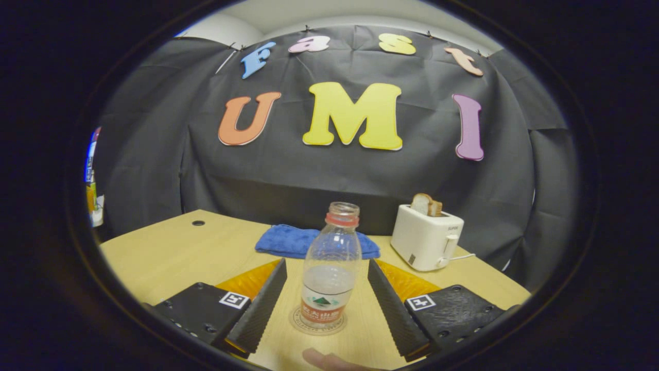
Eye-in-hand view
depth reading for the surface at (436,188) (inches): 20.4
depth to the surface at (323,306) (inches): 5.3
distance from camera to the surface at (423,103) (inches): 18.8
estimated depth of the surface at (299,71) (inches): 22.8
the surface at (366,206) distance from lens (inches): 22.7
